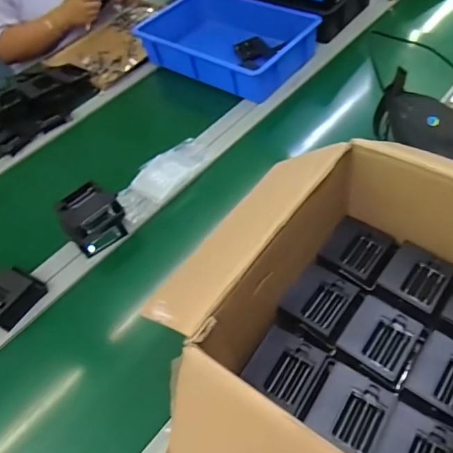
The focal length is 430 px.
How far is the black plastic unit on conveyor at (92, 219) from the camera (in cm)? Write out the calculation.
Endpoints: (75, 189), (112, 244)
True size ≈ 12.0 cm
Size in pixels = √((112 - 75)² + (244 - 189)²) = 66 px
Depth = focal length · true size / size in pixels = 430 · 12.0 / 66 = 78.2 cm
